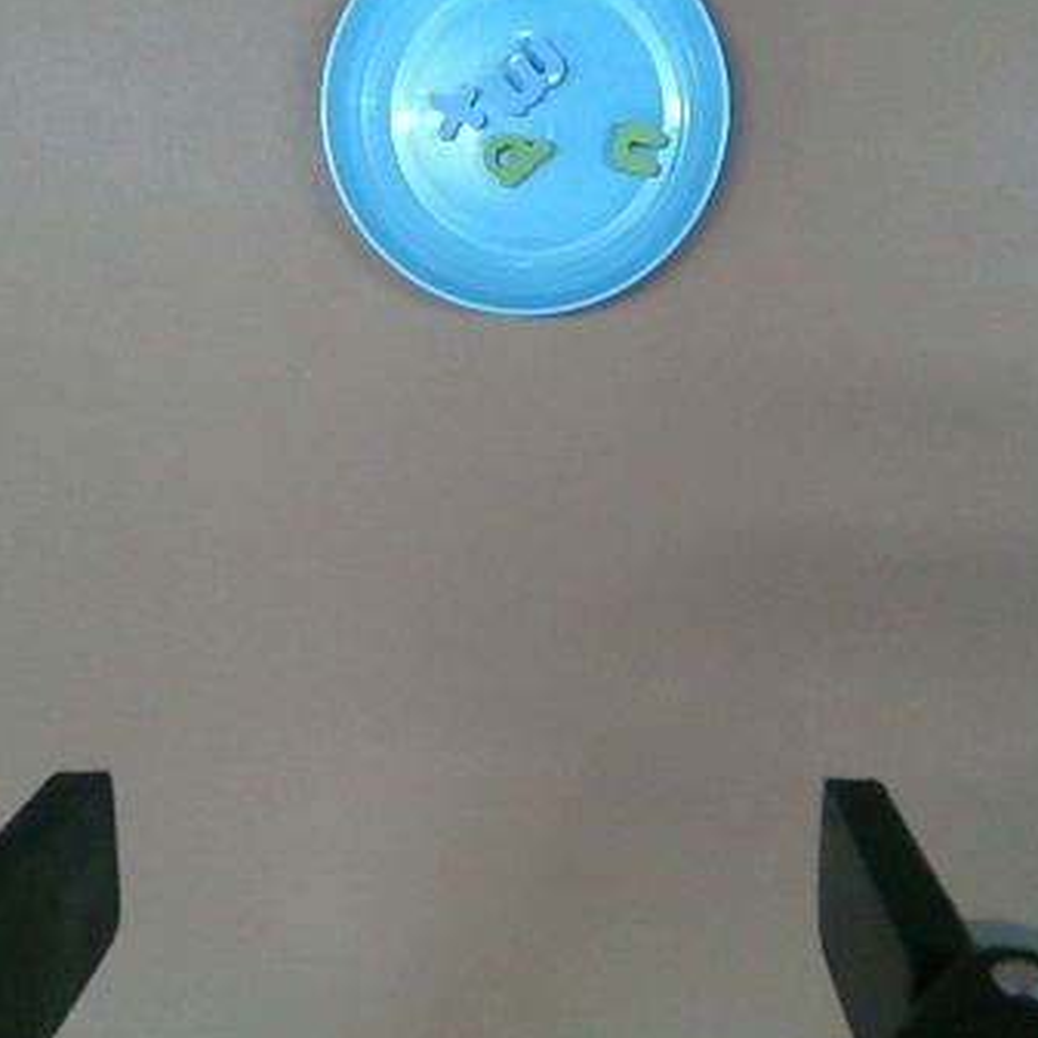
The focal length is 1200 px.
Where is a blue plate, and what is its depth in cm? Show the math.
Location: (522, 90)
Opposite edges: (324, 107), (728, 107)
Apparent size = 728 - 324 = 404 px
Real size: about 19.8 cm
Distance = focal length * real size / apparent size = 1200 * 19.8 / 404 = 58.8 cm
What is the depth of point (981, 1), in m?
0.594
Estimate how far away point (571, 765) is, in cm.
65.4
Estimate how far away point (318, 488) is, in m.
0.636
